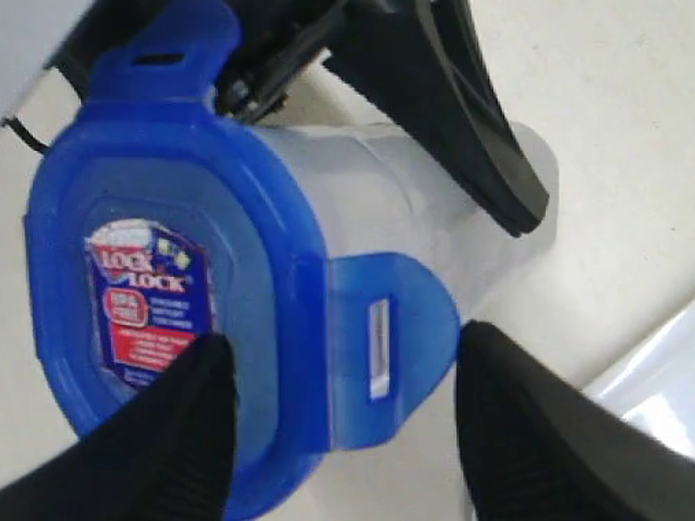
* **estimated depth of the lid at pixel 155,279:** 0.122 m
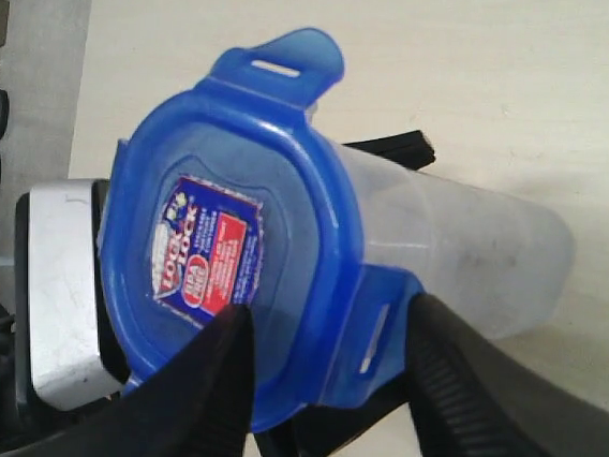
* **estimated depth of the lid at pixel 236,225:** 0.130 m
